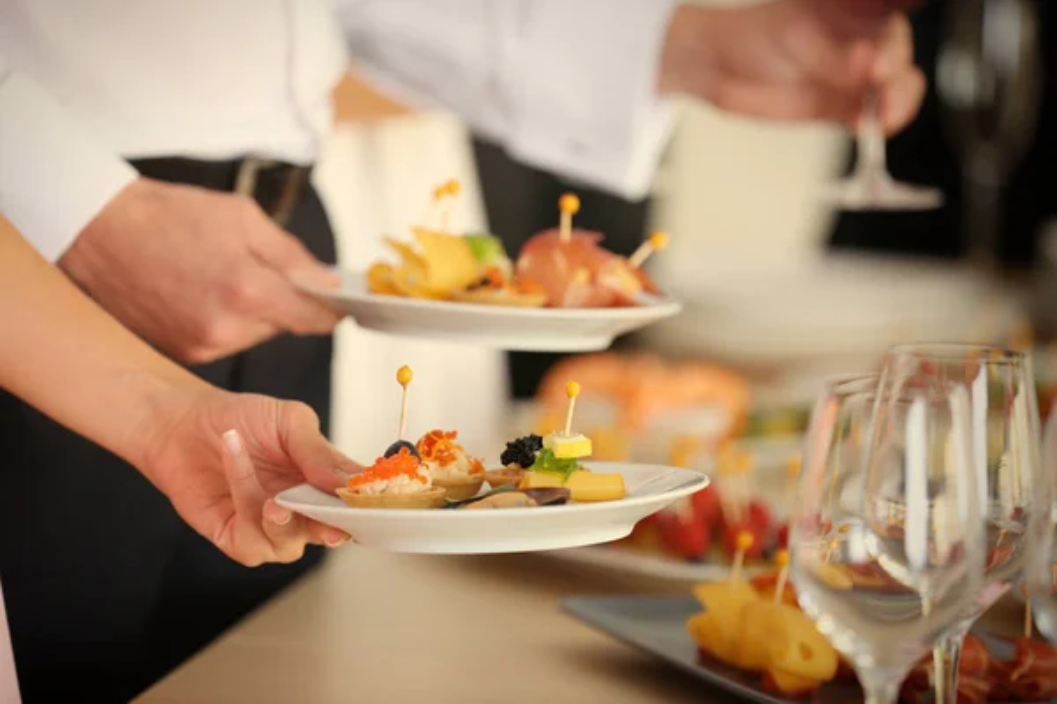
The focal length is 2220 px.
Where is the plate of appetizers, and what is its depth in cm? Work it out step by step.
Location: (492, 497)
Endpoints: (277, 500), (707, 483)
Apparent size = sqrt((707 - 277)^2 + (500 - 483)^2) = 430 px
Physical size ≈ 19.4 cm
Depth = focal length * physical size / apparent size = 2220 * 19.4 / 430 = 100.2 cm
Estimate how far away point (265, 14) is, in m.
1.502
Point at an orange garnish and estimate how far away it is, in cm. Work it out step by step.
Location: (390, 469)
Endpoints: (349, 479), (418, 462)
Apparent size = sqrt((418 - 349)^2 + (479 - 462)^2) = 71 px
Physical size ≈ 3.2 cm
Depth = focal length * physical size / apparent size = 2220 * 3.2 / 71 = 100.1 cm
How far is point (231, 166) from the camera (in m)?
1.483
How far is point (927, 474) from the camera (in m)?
0.919
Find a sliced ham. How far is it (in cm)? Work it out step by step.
Location: (578, 271)
Endpoints: (522, 252), (654, 289)
Apparent size = sqrt((654 - 522)^2 + (289 - 252)^2) = 137 px
Physical size ≈ 7.8 cm
Depth = focal length * physical size / apparent size = 2220 * 7.8 / 137 = 126.4 cm
